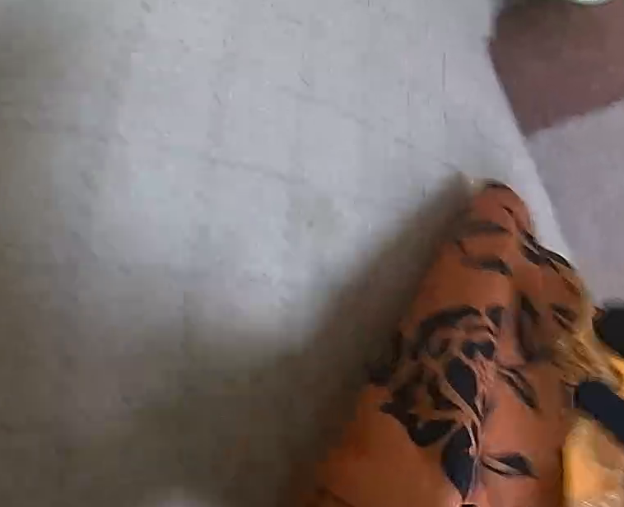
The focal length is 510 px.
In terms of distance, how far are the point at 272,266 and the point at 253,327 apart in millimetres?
16

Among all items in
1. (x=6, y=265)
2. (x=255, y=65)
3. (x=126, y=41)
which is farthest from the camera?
(x=255, y=65)

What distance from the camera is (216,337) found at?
107mm

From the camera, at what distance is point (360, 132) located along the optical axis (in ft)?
0.506

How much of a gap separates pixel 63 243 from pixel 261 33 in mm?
78

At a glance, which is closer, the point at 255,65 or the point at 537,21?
the point at 255,65

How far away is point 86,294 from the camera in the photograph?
88mm

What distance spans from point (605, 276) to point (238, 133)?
32.3 cm

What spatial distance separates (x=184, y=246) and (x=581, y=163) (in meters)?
0.300

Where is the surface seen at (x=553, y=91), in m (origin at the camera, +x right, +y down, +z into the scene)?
(0.153, -0.117, 0.305)

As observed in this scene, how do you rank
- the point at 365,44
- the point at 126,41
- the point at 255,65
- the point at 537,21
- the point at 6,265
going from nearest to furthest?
the point at 6,265, the point at 126,41, the point at 255,65, the point at 365,44, the point at 537,21

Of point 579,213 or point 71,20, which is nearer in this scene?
point 71,20

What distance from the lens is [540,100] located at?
312mm

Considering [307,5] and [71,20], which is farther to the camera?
[307,5]

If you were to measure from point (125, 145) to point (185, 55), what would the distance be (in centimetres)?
2.9

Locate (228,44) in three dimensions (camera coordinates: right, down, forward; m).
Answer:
(-0.022, -0.054, 0.122)

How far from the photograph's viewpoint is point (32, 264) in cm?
8.2

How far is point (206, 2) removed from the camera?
11.9 cm

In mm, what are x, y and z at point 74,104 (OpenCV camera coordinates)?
(-47, -32, 91)

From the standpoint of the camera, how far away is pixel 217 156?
0.374 feet

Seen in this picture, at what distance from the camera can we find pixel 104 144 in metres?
0.095

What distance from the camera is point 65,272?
0.281 ft
